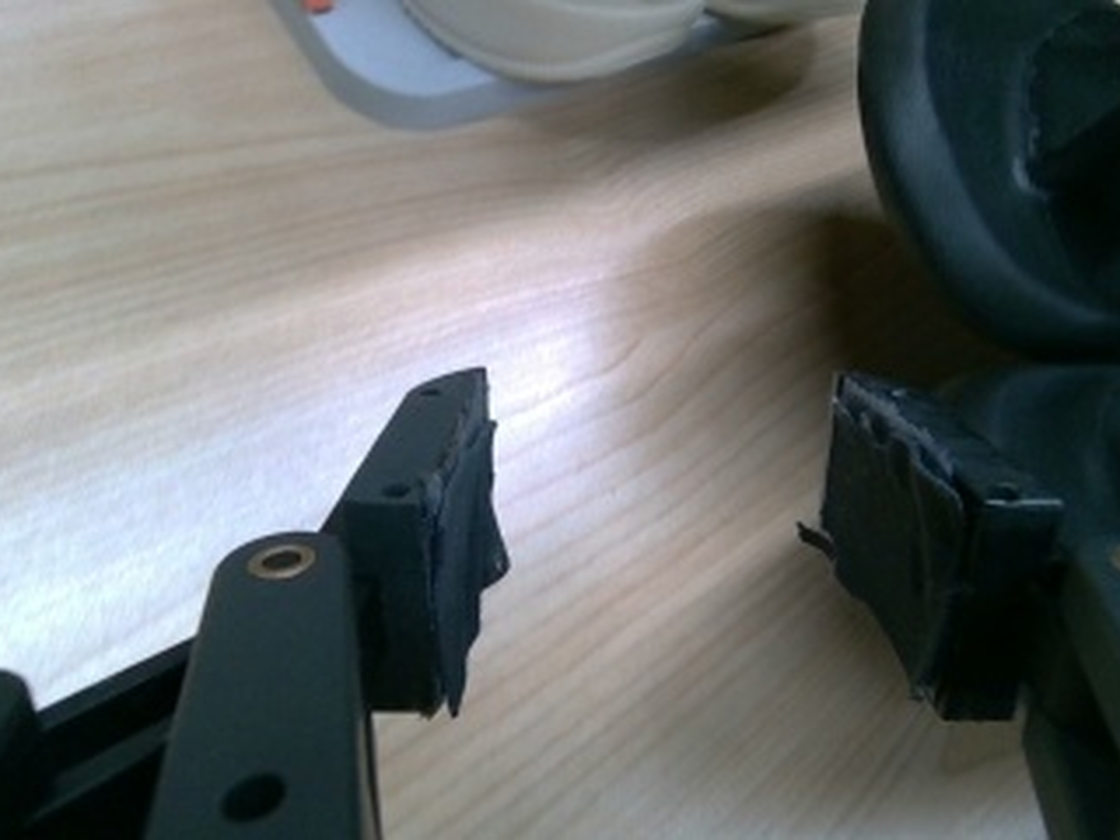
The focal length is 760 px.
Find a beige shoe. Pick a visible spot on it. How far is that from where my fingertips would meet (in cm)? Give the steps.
Where the fingertips would meet: at (652, 433), depth ≈ 11.2 cm
Beige shoe: at (537, 40), depth ≈ 18.6 cm
Ahead = object depth - fingertip depth = 18.6 - 11.2 = 7.4 cm
Right of the fingertips ≈ -2.2 cm
Down from the fingertips ≈ -9.5 cm
Distance = √(ahead² + right² + down²) = √(7.4² + (-2.2)² + (-9.5)²) = 12.2 cm
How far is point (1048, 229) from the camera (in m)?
0.183
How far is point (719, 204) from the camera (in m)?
0.228
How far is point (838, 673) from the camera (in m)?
0.183
